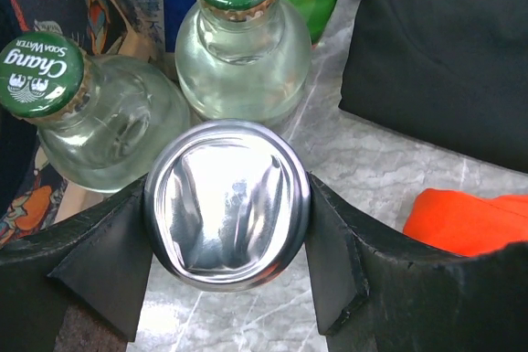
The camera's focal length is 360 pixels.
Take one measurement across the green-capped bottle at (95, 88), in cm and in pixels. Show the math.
True size ≈ 4.9 cm
Edges: (42, 145), (125, 57)
Apparent size = √((125 − 42)² + (145 − 57)²) = 121 px
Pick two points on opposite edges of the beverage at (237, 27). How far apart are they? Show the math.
True size ≈ 5.5 cm
Edges: (183, 21), (309, 35)
Apparent size = √((309 − 183)² + (35 − 21)²) = 127 px
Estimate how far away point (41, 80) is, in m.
0.101
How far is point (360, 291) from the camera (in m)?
0.074
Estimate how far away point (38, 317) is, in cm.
6.6
